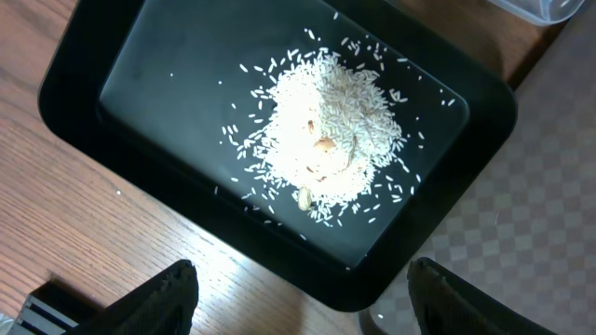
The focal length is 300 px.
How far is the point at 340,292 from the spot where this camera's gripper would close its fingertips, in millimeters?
154

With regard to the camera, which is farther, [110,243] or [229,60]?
[110,243]

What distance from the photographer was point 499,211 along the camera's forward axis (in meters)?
0.232

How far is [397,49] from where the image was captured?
0.213 metres

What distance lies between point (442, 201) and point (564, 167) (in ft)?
0.341

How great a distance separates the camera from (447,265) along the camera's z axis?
243 mm

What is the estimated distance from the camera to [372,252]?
24.4cm

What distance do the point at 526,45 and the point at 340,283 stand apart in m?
0.222

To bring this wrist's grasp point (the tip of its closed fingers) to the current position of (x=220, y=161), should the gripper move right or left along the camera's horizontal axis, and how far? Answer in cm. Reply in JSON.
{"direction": "left", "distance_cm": 6.2}

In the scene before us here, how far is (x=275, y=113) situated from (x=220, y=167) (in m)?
0.062

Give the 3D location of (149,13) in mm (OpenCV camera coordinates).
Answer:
(-112, -115, 222)

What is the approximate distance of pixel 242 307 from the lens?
0.266 meters

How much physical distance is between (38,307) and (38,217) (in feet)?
0.256

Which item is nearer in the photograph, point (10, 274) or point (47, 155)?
point (47, 155)

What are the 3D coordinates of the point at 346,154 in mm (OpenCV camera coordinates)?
(33, -10, 217)

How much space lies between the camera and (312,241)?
0.247 m

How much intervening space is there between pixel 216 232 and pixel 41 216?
17.7 cm

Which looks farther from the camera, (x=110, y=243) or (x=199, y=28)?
(x=110, y=243)

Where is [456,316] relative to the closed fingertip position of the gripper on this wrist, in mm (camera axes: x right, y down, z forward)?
(37, 1, -26)

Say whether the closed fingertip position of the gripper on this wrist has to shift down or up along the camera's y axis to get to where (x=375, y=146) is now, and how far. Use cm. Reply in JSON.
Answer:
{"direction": "up", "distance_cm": 5.0}

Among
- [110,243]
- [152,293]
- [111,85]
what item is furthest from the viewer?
[110,243]

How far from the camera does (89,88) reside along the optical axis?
0.745 feet

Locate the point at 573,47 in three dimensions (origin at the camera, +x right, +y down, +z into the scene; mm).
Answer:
(189, -83, 208)

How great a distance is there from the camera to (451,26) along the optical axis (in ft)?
0.697

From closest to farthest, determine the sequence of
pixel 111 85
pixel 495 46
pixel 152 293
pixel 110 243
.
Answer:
pixel 152 293 < pixel 495 46 < pixel 111 85 < pixel 110 243

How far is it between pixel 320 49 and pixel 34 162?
0.255 m

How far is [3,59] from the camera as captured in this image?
23.8cm
